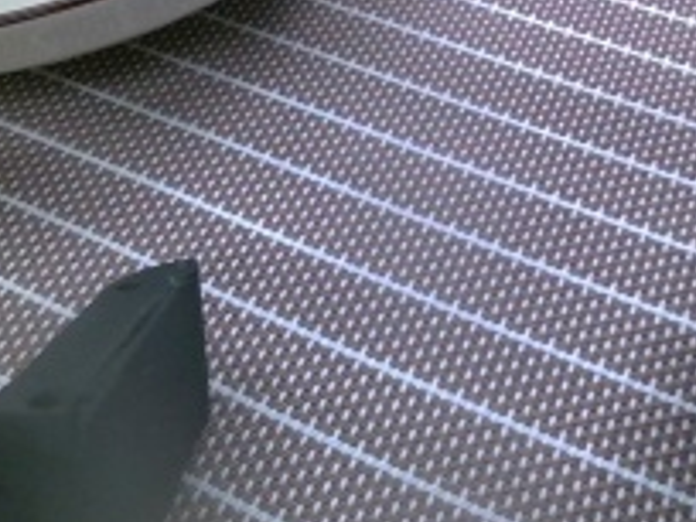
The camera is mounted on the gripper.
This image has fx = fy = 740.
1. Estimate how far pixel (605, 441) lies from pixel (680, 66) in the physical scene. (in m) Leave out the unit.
0.075
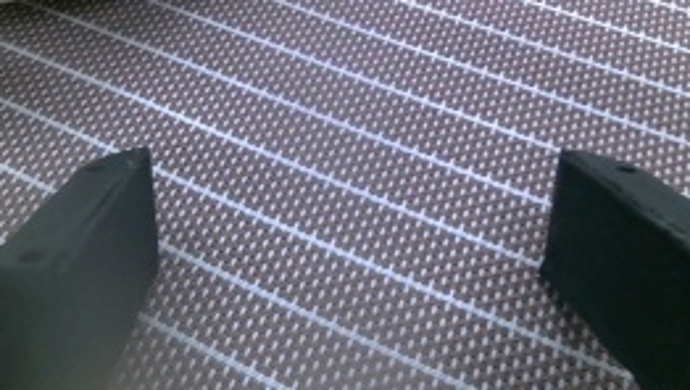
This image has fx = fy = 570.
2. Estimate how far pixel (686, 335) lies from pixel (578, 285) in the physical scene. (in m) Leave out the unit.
0.021
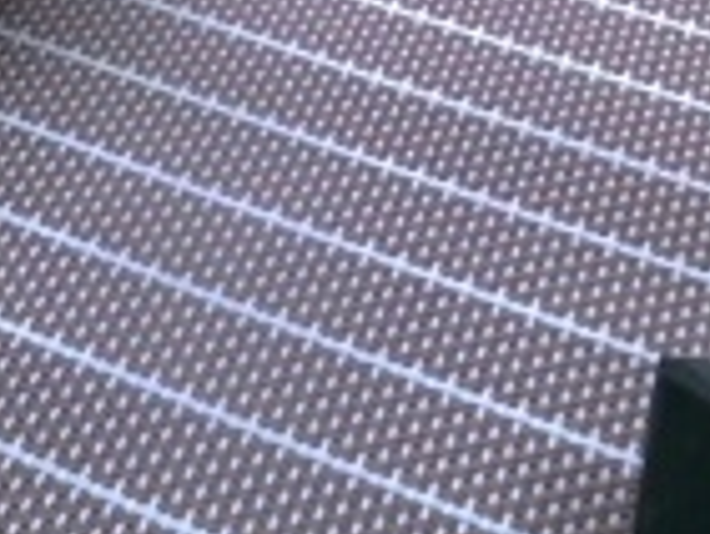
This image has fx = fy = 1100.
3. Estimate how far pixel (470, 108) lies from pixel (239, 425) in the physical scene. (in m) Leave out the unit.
0.053
